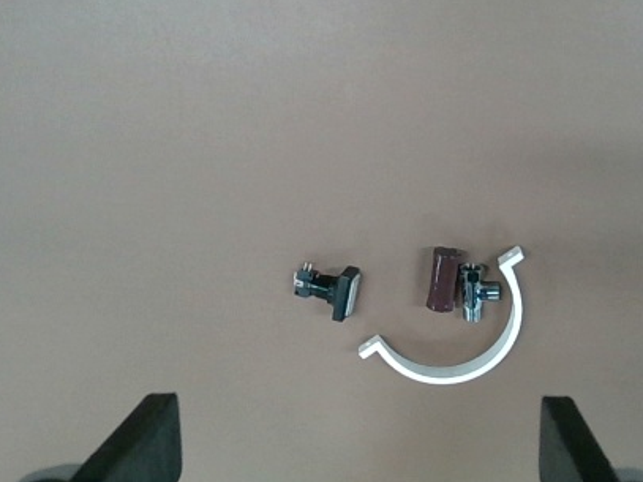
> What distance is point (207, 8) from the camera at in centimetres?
roughly 59.4 cm
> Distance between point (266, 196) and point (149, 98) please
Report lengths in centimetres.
roughly 15.1 cm
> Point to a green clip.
I don't see the green clip anywhere in the frame.
